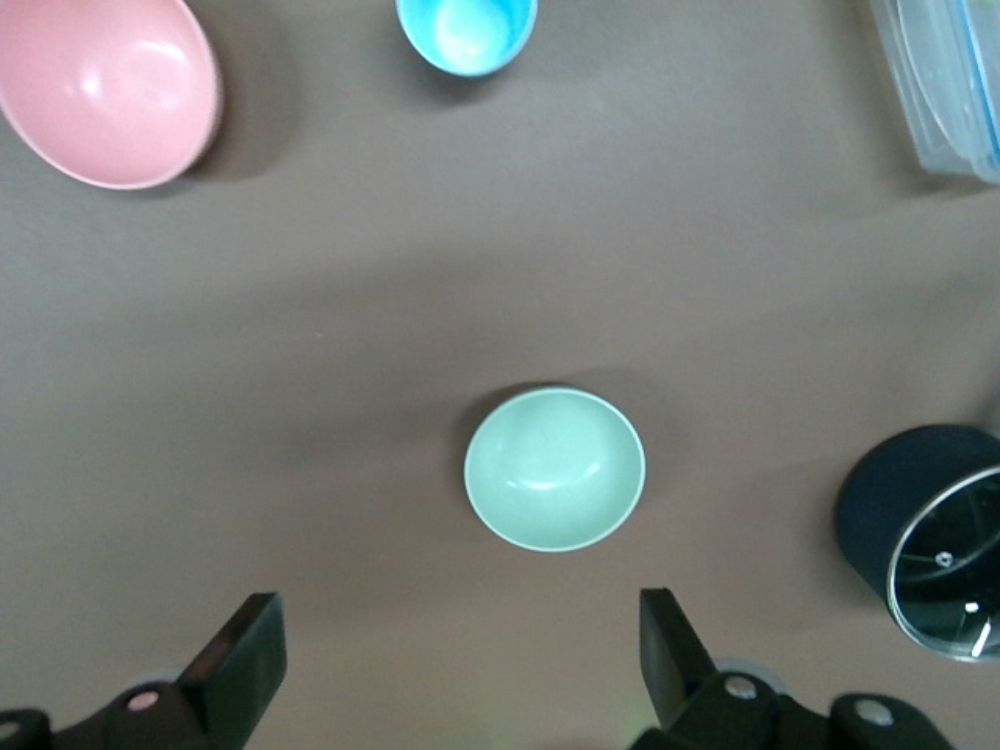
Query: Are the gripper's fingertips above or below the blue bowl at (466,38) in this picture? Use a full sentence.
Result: The gripper's fingertips appear below the blue bowl at (466,38) in the picture.
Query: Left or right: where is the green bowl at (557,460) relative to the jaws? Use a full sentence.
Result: The side of the gripper that the green bowl at (557,460) is on is the right.
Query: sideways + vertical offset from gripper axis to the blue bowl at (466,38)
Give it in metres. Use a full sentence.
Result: To line the gripper up with the blue bowl at (466,38) in its own frame, it should move 0.012 m left and 0.258 m up.
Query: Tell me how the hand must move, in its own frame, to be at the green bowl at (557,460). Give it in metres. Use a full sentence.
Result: Using the gripper's own axes, the move from the fingertips to the green bowl at (557,460) is 0.058 m right, 0.048 m down and 0.334 m forward.
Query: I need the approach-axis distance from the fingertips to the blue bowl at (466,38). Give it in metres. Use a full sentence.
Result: Along the tool axis, the blue bowl at (466,38) sits beyond the tool tip by 0.270 m.
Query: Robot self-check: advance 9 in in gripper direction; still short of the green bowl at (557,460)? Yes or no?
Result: Yes.
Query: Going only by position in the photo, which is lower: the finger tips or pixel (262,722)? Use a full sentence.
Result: Pixel (262,722) is lower in the photo.
